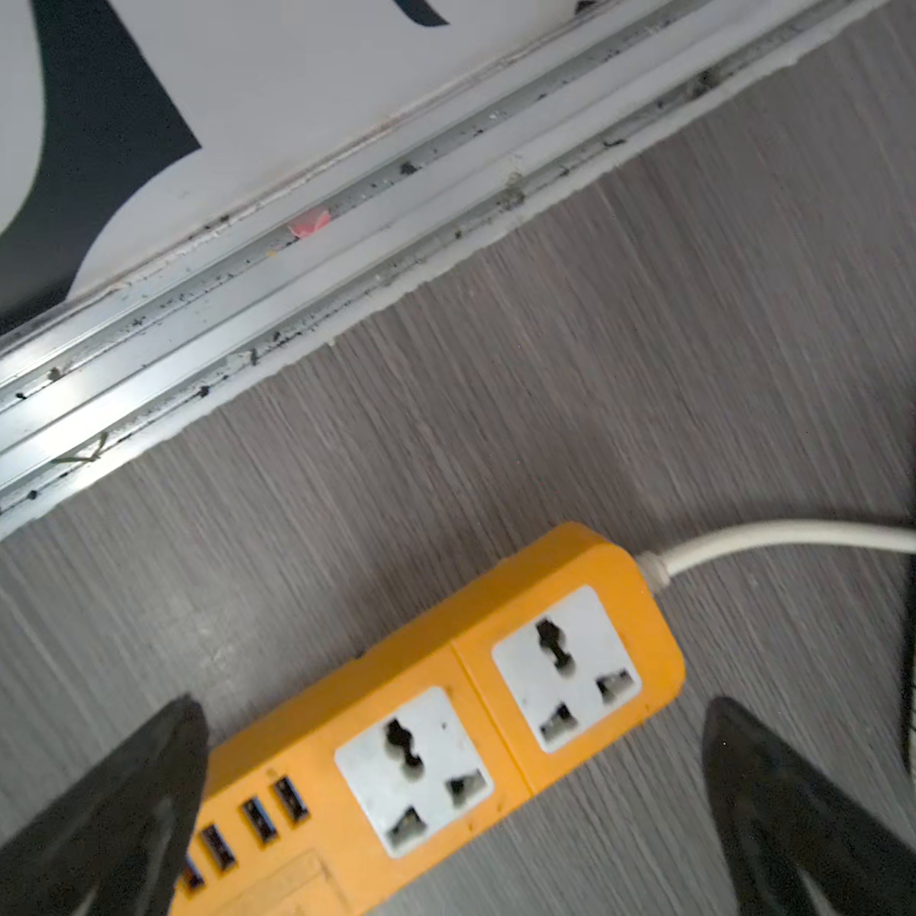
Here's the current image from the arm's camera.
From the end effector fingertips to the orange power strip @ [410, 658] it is 1.5 inches.
